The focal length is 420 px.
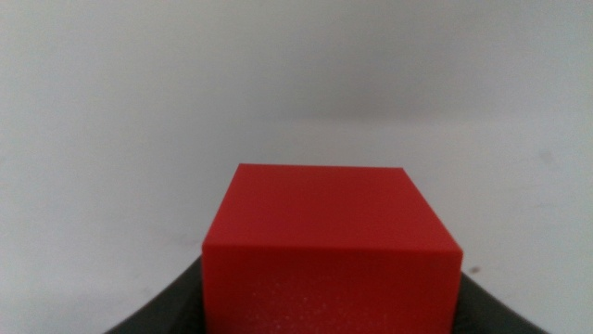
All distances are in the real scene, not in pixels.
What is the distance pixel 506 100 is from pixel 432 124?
0.099 feet

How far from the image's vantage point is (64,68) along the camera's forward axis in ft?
0.599

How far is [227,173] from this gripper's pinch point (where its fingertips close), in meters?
0.082

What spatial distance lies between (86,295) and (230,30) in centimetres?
14.3

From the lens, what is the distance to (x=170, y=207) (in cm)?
19.2

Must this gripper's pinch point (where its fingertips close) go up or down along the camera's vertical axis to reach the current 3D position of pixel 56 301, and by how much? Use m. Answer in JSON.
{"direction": "down", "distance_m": 0.033}

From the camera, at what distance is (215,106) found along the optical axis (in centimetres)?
18.1

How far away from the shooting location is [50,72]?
7.23 inches

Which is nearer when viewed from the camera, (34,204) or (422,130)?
(422,130)

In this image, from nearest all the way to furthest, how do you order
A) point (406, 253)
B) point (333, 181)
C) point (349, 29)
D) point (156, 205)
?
point (406, 253)
point (333, 181)
point (349, 29)
point (156, 205)

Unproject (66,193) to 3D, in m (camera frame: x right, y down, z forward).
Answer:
(-0.103, 0.011, 0.194)

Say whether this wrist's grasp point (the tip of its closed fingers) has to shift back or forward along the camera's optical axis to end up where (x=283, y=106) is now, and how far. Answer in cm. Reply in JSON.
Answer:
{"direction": "forward", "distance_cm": 5.9}

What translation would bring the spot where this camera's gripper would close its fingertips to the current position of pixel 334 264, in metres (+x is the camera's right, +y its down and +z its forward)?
(0.002, -0.012, -0.032)

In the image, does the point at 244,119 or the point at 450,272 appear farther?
the point at 244,119

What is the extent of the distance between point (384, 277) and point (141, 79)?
13.9 cm

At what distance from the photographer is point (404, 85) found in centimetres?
17.2

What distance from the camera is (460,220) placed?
18.2 centimetres

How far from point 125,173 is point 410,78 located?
0.131 m

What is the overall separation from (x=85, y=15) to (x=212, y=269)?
0.143 m

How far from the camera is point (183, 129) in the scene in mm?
184

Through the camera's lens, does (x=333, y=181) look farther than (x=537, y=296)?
No

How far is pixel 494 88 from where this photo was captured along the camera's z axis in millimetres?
169

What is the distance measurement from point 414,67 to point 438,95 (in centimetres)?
1.5

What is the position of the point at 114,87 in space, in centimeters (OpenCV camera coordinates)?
(-7.6, -3.5, 18.2)

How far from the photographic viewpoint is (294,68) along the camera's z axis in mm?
175

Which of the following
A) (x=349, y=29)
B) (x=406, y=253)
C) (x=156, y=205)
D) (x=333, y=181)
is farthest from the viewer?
(x=156, y=205)

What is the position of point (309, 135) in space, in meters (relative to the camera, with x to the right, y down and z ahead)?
(0.008, -0.014, 0.180)
